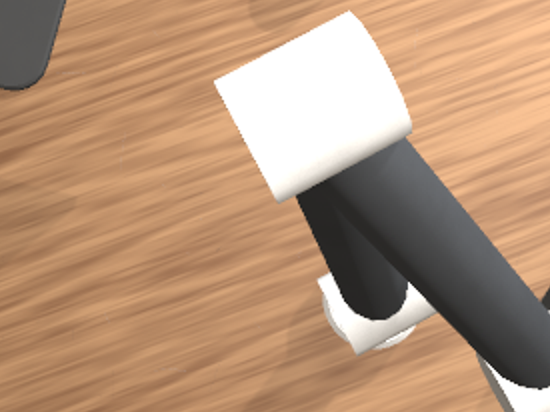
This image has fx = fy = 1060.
Camera-wise, point [531, 325] or point [151, 323], which is closer?

Point [531, 325], I think.

Is point [335, 231] set back farther from the camera than point [39, 403]? Return a boolean.

false

Identify whichever of point [191, 83] and point [325, 175] lies farther from the camera.

The more distant is point [191, 83].

distance from camera to point [179, 57]? Use millimeters. No need to be exact.

Around 839mm.

Could you tell me how far apart point [531, 325] and point [191, 83] really are? Use millimeters. No need to be exact.

Roughly 389mm.

